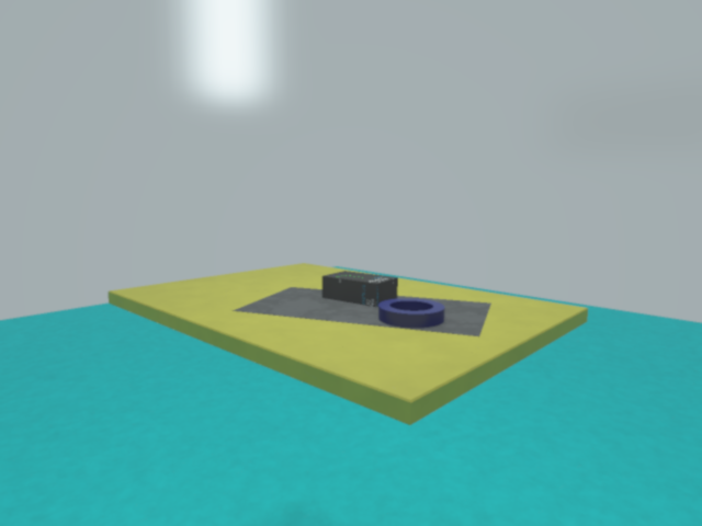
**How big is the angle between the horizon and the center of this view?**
9°

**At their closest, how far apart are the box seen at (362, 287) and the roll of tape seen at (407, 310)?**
0.04 m

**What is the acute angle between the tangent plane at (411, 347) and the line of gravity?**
90°

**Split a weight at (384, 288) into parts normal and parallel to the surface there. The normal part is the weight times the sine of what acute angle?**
1°

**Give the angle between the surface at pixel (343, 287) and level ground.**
90°

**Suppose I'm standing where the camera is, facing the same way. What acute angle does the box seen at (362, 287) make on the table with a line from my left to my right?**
36°

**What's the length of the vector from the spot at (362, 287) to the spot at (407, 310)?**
0.11 m

